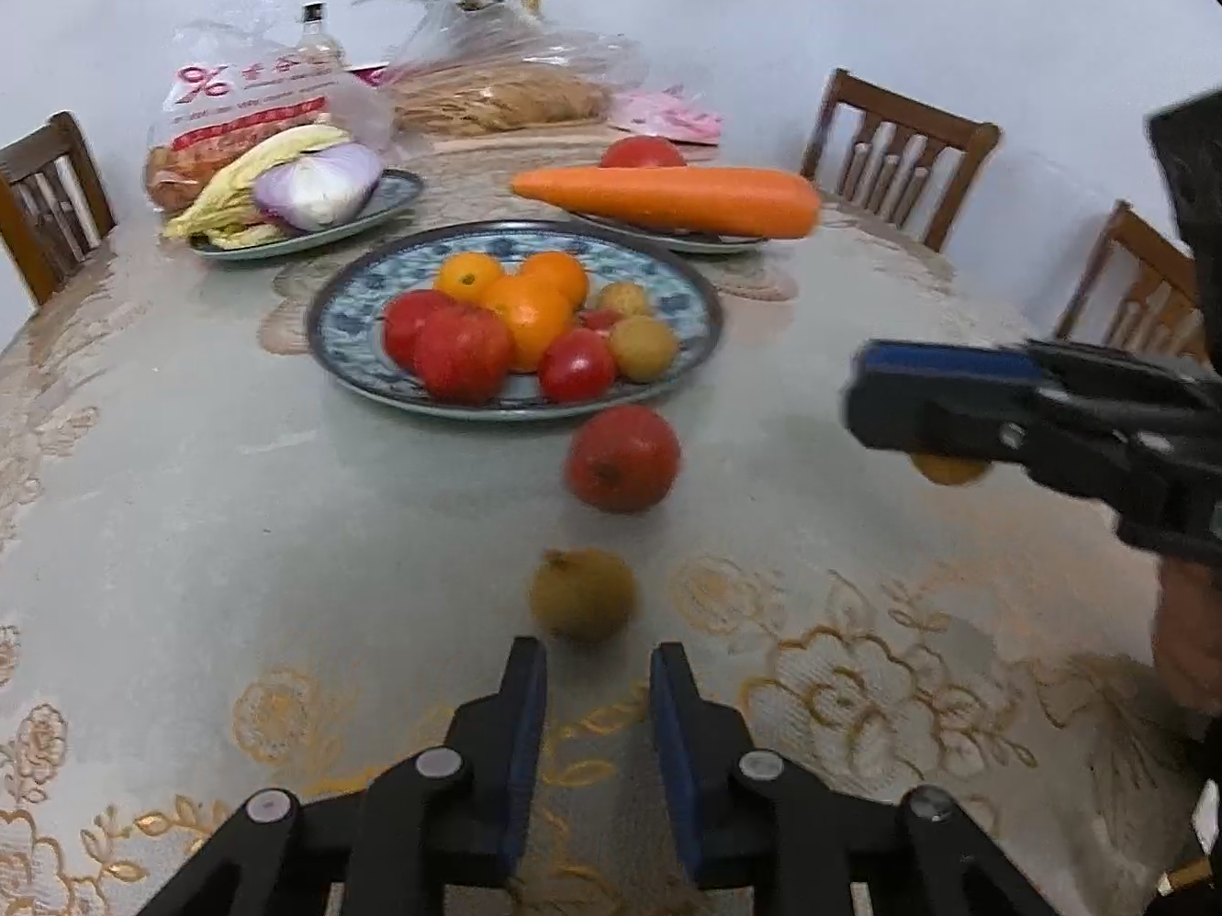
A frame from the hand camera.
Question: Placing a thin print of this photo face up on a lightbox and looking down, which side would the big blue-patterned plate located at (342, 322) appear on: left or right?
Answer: left

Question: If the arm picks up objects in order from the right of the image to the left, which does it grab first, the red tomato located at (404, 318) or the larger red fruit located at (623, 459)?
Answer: the larger red fruit

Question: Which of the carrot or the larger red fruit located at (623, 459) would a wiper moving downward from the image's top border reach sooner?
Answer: the carrot

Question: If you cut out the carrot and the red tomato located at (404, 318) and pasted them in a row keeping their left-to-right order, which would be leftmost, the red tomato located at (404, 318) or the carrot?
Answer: the red tomato

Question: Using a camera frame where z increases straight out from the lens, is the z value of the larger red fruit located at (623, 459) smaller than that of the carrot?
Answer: yes

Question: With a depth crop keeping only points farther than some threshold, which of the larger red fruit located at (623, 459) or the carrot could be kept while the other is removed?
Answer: the carrot

